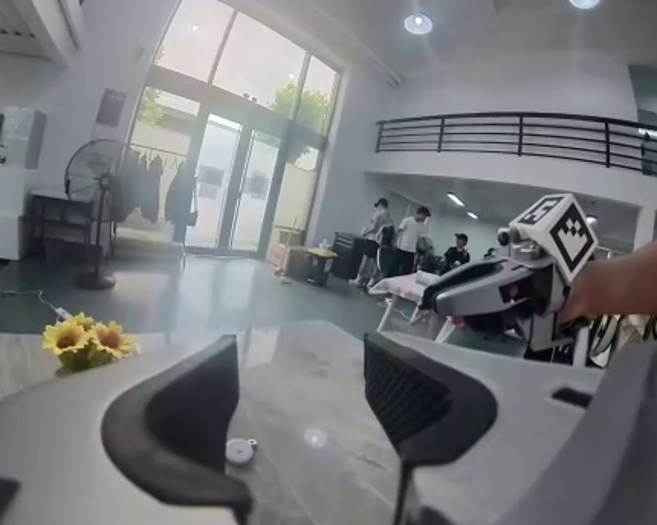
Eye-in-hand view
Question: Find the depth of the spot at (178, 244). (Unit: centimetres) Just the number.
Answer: 311.6

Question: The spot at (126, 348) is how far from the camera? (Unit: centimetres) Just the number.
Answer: 32.3

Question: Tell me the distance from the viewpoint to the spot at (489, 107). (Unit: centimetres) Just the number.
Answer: 346.1

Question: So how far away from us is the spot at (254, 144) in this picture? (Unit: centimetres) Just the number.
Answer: 361.3

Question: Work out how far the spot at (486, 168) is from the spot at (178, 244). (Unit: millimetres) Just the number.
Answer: 5455

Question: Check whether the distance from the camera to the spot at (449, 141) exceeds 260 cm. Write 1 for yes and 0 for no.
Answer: 1

